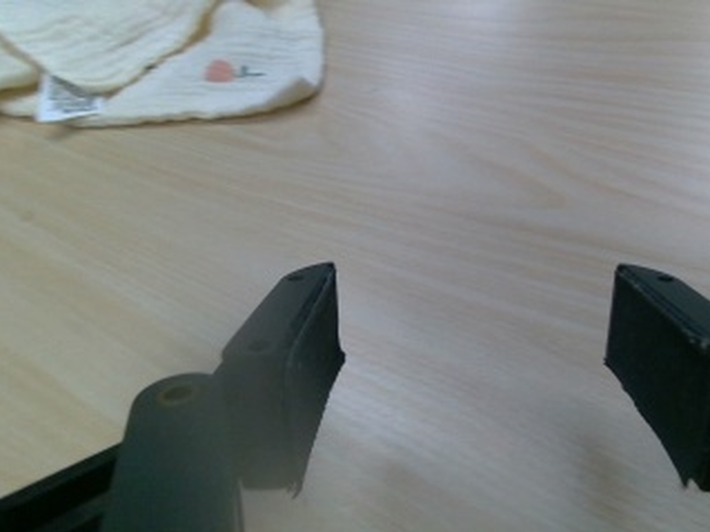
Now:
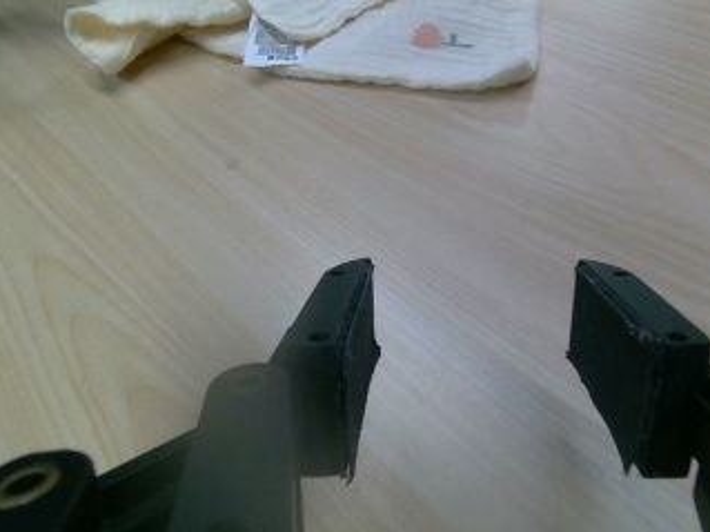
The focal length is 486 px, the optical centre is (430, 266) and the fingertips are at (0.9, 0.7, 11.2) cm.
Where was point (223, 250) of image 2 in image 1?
[13, 298]
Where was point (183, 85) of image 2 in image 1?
out of view
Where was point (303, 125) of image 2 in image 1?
[101, 169]
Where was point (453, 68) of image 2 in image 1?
[242, 95]
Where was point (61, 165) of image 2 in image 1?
out of view
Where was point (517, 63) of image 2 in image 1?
[293, 82]
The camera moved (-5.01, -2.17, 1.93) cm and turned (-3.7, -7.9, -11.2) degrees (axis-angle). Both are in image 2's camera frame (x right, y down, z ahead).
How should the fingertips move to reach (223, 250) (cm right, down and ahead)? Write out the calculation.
In image 1: (13, 298)
Lens distortion: small
With the camera's turn undone = (13, 298) rotated by (3.7, 7.9, 11.2) degrees = (121, 197)
Parallax in x = 121 − 223 = -102 px
Pixels from centre = 121 − 430 = -309 px
Depth = (focal length × move right − pixels from centre × move ahead) ÷ parallax = (486 × (-5.01) − (-309) × 1.93) ÷ (-102) = (-2434.86 − (-596.37)) ÷ (-102) = -1838.49 ÷ (-102) = 18.0 cm
Right of the camera = (x − centre x) × depth ÷ focal length = (223 − 430) × 18.0 ÷ 486 = -7.7 cm
Down from the camera = (y − centre y) × depth ÷ focal length = (250 − 266) × 18.0 ÷ 486 = -0.6 cm
From the fingertips = (right, down, depth) − fingertips = (-7.7, -0.6, 18.0) − (0.9, 0.7, 11.2) = (-8.6, -1.3, 6.8) cm
If I closed now, would that point be between the fingertips? no
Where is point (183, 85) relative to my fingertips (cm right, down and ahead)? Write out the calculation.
In image 1: out of view, so can't triangulate
Estimated depth ≈ 24.7 cm
Right of the camera ≈ -12.7 cm
Down from the camera ≈ -9.3 cm
From the fingertips = (right, down, depth) − fingertips = (-12.7, -9.3, 24.7) − (0.9, 0.7, 11.2) = (-13.6, -10.0, 13.5) cm
If I closed now, would that point be between the fingertips? no
